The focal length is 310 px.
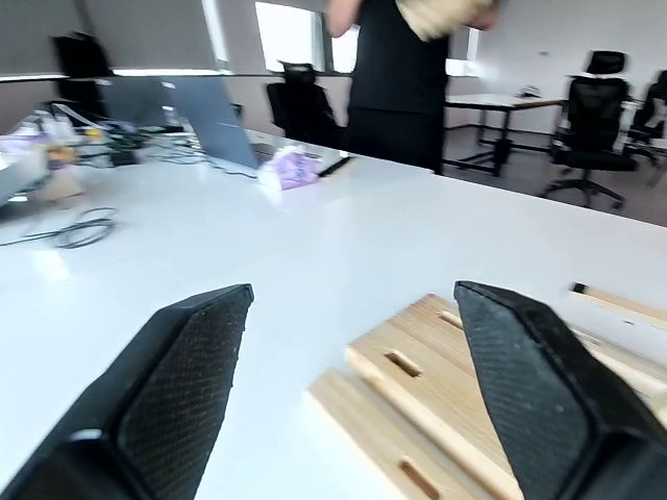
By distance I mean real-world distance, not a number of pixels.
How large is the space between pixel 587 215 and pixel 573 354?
72.3cm

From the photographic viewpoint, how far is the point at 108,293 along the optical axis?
0.40 m

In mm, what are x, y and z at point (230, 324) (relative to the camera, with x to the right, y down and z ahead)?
(-31, 15, 87)

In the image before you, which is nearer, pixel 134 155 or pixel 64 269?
pixel 64 269

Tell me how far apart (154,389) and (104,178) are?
1038mm

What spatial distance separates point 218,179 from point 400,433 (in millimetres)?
814

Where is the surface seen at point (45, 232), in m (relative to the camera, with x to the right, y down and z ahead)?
(-0.528, -0.068, 0.556)

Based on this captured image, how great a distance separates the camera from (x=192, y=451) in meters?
0.07

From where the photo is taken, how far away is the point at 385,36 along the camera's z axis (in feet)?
3.23

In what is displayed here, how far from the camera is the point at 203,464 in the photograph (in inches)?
2.79

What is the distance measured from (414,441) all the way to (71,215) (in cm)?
75.2

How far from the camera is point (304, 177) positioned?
799mm

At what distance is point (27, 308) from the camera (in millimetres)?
375

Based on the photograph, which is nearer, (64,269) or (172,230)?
(64,269)

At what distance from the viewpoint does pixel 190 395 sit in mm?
67

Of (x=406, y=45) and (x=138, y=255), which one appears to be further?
(x=406, y=45)

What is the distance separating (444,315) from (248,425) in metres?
0.21

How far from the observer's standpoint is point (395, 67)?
1002 millimetres

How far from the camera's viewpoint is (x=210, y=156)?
103.7cm

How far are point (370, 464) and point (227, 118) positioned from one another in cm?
88.2

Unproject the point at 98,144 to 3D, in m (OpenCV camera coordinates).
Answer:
(-0.852, -0.440, 1.096)

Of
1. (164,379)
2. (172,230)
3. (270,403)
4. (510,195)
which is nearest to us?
(164,379)

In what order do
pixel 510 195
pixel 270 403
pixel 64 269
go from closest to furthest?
pixel 270 403 < pixel 64 269 < pixel 510 195
